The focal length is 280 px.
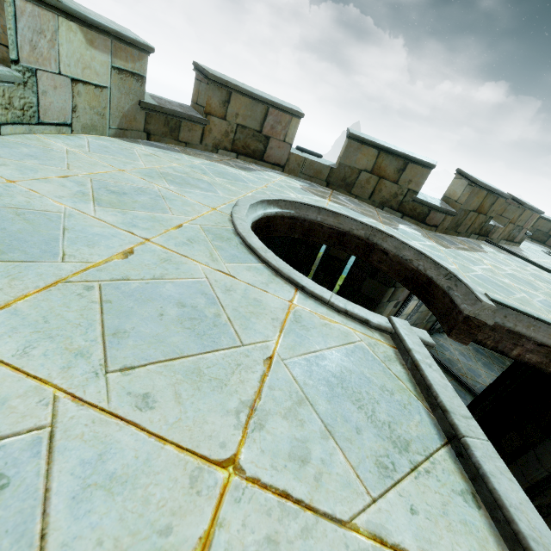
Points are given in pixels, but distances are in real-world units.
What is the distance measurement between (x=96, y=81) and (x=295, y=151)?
4.62m

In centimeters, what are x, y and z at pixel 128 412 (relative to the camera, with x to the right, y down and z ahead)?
(-56, 53, 106)

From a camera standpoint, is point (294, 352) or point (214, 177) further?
point (214, 177)

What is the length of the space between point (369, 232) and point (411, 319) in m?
6.16

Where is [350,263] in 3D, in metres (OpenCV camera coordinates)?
(17.94, -2.77, 65.62)

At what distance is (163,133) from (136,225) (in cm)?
394

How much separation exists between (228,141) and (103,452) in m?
6.59

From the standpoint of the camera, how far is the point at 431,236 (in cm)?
657

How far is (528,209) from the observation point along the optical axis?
9.32 m

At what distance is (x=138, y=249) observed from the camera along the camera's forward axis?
2.02m

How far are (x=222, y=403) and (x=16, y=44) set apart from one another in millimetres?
4200

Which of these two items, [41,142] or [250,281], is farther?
[41,142]

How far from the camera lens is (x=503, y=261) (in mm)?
6926

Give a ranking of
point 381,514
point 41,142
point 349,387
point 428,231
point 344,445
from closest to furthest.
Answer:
point 381,514
point 344,445
point 349,387
point 41,142
point 428,231

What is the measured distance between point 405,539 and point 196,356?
3.61 ft

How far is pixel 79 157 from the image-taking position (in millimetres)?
3234

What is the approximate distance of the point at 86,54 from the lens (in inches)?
145

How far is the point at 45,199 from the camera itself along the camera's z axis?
218cm

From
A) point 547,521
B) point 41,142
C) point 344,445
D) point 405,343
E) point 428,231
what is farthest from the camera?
point 428,231

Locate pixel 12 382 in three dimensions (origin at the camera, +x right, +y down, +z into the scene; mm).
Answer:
(-968, 394, 1014)

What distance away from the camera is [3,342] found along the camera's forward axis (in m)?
1.13

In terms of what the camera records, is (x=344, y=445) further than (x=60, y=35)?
No

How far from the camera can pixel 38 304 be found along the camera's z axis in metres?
1.34
